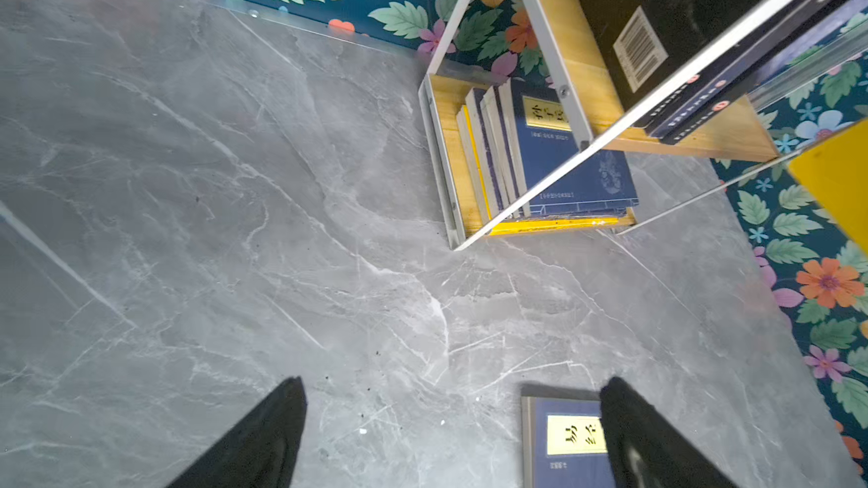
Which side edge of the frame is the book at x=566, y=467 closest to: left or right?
Right
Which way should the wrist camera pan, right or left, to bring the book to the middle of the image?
Right
